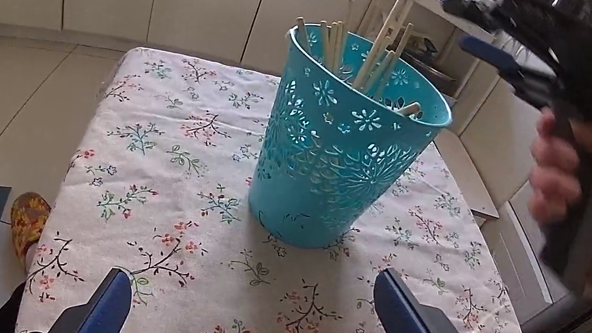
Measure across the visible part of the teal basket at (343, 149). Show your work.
Physical span ≈ 11.0 cm
Opposite edges: (277, 90), (386, 191)
Span in the image = √((386 - 277)² + (191 - 90)²) = 149 px
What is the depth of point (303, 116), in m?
0.216
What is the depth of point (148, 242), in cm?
25.2
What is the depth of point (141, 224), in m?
0.262
